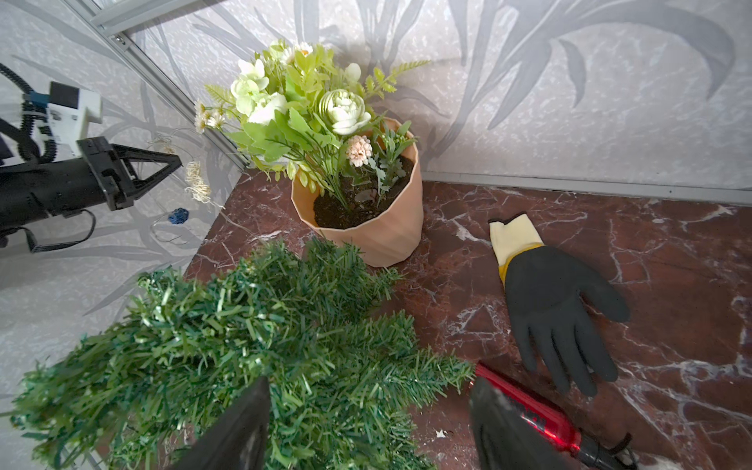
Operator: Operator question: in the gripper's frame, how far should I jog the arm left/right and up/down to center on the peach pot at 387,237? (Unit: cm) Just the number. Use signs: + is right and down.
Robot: [+2.7, +8.3]
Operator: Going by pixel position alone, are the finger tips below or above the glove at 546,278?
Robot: below
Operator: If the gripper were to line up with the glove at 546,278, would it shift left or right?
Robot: right
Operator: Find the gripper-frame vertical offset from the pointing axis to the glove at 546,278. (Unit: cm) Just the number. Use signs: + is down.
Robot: +12.8
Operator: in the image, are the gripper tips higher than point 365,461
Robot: yes
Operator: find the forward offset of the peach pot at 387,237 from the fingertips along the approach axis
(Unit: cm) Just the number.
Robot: 27.8
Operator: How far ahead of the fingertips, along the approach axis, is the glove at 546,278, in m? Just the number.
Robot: 0.250
